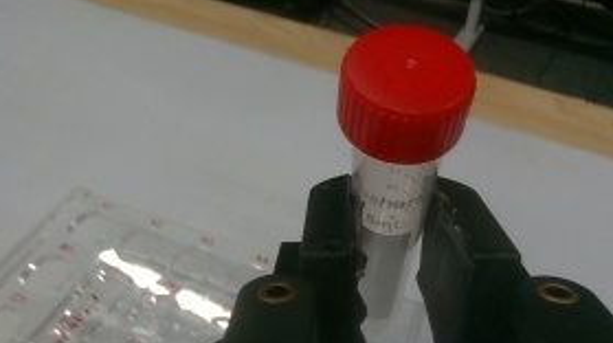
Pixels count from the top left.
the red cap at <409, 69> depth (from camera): 2 in
